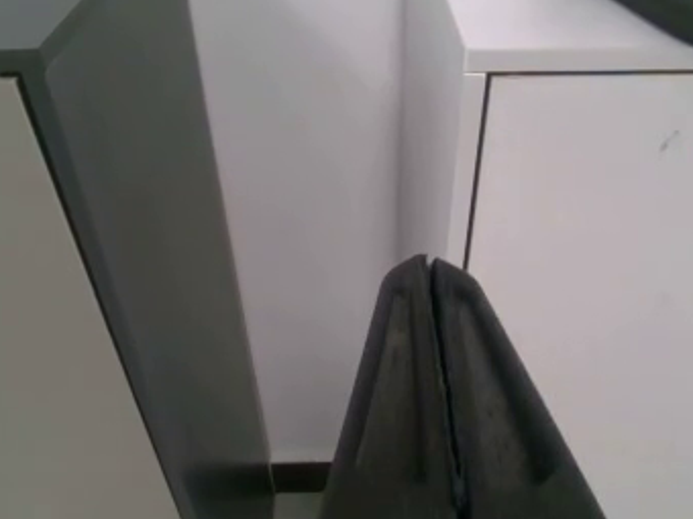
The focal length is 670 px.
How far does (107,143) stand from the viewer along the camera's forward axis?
314mm

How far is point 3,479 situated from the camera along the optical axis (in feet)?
1.369

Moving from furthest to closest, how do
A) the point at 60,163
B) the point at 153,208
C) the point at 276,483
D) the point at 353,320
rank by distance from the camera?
1. the point at 276,483
2. the point at 353,320
3. the point at 153,208
4. the point at 60,163

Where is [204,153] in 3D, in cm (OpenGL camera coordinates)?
(-10.5, 7.7, -50.2)

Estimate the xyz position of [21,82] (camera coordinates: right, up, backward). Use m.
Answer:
(-0.120, 0.065, -0.254)

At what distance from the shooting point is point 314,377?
73.5cm

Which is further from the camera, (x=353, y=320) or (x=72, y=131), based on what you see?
(x=353, y=320)

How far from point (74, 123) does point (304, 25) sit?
256 mm

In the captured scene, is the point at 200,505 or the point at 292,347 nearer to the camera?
the point at 200,505

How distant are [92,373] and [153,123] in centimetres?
14.3

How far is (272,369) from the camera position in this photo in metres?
0.727

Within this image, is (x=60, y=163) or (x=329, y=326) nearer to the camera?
(x=60, y=163)

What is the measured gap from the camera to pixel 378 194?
0.583m

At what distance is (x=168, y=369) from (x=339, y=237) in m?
0.250

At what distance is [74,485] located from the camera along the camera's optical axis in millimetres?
421

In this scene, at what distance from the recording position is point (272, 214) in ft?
1.973

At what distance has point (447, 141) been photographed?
293 millimetres

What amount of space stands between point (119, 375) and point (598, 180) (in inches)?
10.05

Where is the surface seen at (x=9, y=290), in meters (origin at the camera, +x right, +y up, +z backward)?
(-0.157, -0.015, -0.314)

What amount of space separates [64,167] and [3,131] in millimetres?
25

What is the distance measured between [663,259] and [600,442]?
147mm

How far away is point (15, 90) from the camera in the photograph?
0.254 metres

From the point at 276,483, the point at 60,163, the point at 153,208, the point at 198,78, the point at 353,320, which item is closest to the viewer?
the point at 60,163
